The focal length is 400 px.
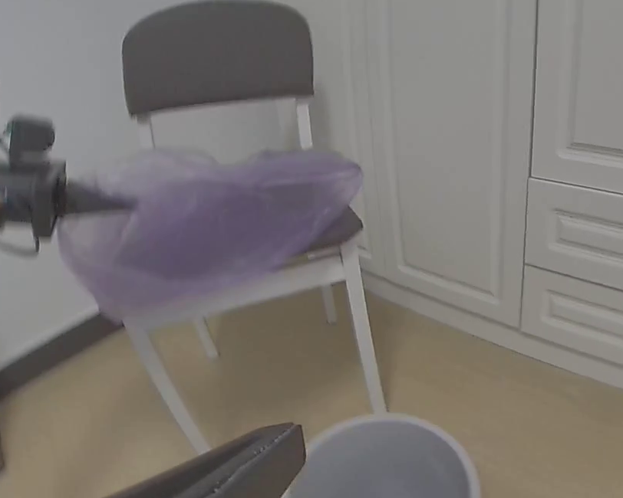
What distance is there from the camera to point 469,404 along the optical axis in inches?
29.66

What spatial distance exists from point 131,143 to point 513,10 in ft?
3.501

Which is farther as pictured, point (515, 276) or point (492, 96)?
point (515, 276)

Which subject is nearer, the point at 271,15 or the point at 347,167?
the point at 347,167

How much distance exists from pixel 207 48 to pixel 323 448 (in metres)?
0.740

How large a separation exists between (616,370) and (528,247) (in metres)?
0.332

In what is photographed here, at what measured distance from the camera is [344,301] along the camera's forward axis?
1186 millimetres

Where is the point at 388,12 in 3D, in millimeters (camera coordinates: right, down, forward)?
(127, -487, 743)

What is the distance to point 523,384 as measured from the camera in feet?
2.453

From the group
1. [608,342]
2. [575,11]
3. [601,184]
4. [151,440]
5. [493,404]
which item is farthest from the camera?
[151,440]

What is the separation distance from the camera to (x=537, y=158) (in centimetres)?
60.2

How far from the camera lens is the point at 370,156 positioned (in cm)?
94.9

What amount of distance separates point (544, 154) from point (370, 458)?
0.567 m

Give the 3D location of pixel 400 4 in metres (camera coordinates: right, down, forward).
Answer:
(0.146, -0.491, 0.710)

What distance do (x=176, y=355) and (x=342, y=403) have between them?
51.1cm

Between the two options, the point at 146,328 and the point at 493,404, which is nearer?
the point at 146,328

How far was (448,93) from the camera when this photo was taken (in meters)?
0.701

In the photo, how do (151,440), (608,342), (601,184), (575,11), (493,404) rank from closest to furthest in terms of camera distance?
(575,11) → (601,184) → (608,342) → (493,404) → (151,440)

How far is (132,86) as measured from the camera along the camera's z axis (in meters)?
0.783

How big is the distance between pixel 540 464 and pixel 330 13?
1061 millimetres

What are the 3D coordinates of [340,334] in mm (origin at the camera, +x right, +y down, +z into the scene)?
(69, 223, 1060)

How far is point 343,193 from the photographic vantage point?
60.4 centimetres

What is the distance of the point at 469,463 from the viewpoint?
15.93 inches
